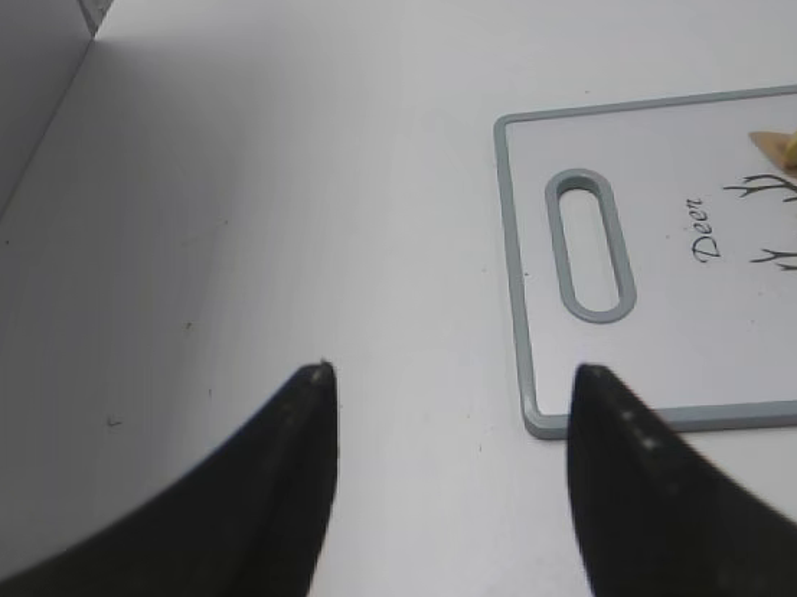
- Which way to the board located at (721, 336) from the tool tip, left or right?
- right
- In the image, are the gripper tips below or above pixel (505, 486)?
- above
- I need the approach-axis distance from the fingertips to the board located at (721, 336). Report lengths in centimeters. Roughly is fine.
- about 22 cm
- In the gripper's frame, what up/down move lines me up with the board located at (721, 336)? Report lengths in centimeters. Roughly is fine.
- down 10 cm
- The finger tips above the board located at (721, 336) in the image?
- no
